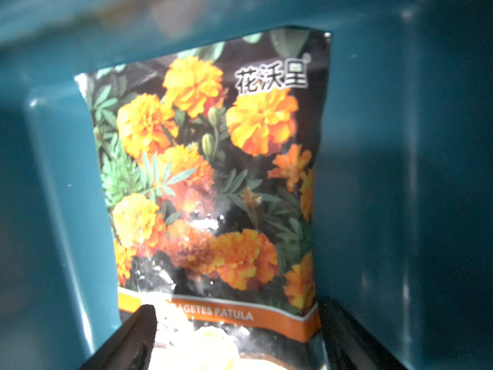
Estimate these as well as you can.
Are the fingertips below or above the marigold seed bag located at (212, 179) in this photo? The fingertips appear below the marigold seed bag located at (212, 179) in the photo.
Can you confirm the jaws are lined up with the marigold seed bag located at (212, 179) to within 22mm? No
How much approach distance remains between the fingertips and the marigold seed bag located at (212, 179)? To be level with the marigold seed bag located at (212, 179), the gripper must still advance 0.015m.
